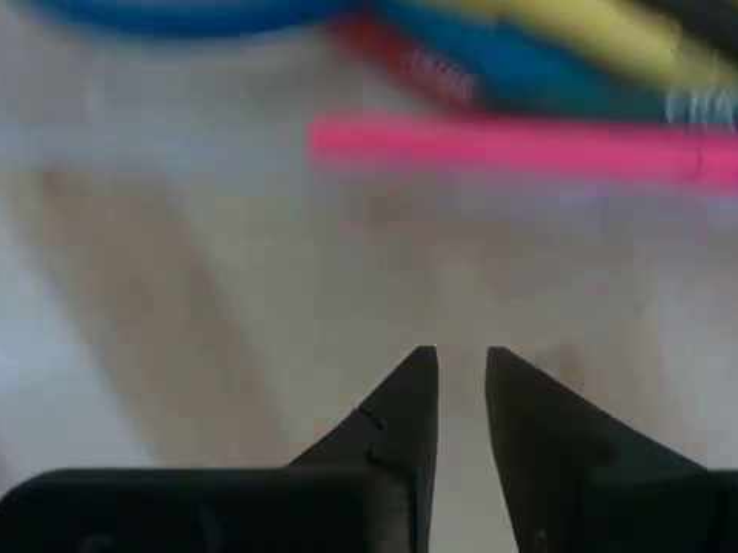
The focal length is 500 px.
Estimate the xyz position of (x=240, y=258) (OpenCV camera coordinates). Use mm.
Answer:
(-32, -4, 128)

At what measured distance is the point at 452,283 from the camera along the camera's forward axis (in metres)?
0.124

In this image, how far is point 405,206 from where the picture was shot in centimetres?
12.2

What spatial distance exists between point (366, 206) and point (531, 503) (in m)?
0.075

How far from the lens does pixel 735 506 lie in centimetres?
3.4

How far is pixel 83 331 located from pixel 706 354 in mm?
161

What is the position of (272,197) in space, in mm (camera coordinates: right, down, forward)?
(-23, -19, 125)

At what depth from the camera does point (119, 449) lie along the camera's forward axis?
0.460ft

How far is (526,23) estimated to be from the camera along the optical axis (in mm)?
102

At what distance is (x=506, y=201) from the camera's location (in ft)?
0.392

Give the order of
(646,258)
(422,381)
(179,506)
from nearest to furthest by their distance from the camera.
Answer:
(179,506)
(422,381)
(646,258)

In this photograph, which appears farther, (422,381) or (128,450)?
(128,450)

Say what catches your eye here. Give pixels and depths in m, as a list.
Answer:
- pens [581,146]: 0.106 m

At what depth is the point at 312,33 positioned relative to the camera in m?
0.118

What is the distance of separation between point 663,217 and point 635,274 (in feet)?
0.051

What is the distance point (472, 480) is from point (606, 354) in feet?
0.160

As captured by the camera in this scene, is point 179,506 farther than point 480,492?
No

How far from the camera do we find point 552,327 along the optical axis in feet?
0.406
